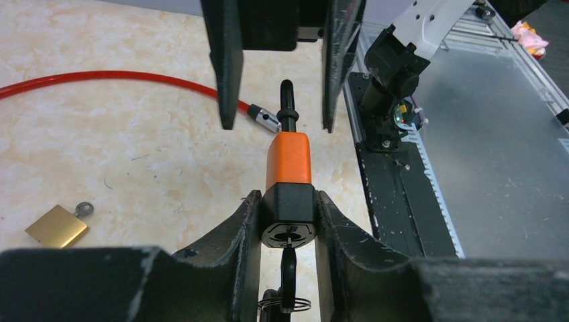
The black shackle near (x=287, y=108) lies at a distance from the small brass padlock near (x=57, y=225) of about thirteen inches.
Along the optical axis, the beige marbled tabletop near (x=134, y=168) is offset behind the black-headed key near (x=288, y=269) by eleven inches.
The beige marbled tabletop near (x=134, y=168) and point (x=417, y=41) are seventeen inches apart.
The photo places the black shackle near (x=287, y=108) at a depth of six inches.
